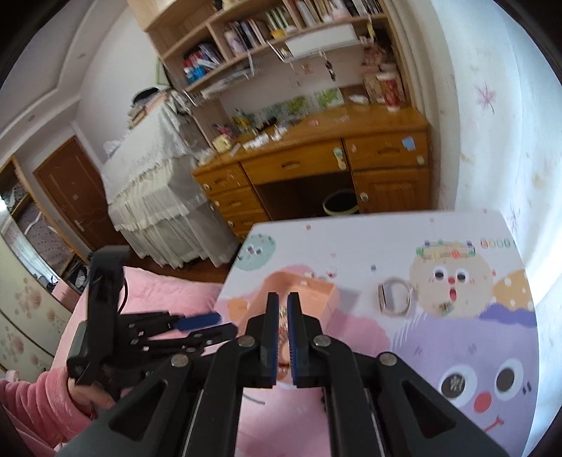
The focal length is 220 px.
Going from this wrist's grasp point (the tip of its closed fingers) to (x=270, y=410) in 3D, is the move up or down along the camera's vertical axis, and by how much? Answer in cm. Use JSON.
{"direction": "down", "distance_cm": 22.7}

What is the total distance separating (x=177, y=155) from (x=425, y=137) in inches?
50.29

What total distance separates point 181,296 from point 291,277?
0.53 meters

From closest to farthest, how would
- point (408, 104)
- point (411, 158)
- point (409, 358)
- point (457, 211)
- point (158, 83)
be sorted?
point (409, 358)
point (457, 211)
point (411, 158)
point (408, 104)
point (158, 83)

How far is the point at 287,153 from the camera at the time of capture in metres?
0.85

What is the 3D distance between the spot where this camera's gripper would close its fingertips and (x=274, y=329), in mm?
44

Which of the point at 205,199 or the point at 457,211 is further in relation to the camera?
the point at 205,199

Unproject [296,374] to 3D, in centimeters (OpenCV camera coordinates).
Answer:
(0.5, 4.5, 6.4)

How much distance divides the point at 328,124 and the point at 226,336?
0.89 m

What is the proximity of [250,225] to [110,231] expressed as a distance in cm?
274.8

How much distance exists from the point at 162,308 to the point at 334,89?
139.2cm

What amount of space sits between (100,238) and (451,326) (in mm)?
3698

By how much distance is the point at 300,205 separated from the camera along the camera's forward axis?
1.45 meters

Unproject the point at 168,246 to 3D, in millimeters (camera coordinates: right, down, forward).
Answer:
(-933, 35, 1592)

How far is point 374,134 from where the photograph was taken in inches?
25.87

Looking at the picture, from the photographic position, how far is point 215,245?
1.44 m

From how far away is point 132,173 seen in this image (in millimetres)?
1314

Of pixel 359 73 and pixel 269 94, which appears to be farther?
pixel 269 94

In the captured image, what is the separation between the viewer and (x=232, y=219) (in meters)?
1.32

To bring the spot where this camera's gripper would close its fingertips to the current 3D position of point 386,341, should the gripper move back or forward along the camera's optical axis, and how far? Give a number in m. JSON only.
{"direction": "forward", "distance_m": 0.143}

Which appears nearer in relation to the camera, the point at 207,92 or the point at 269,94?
the point at 207,92

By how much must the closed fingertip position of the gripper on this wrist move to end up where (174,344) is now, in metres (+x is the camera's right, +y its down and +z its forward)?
(-0.093, 0.051, 0.024)

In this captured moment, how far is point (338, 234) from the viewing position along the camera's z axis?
464mm

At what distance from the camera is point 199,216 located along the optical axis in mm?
1299

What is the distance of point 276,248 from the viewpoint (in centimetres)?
51.4

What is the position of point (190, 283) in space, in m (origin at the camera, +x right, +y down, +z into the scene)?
(-0.351, 0.159, 0.770)

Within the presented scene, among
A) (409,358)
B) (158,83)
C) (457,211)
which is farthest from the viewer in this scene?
(158,83)
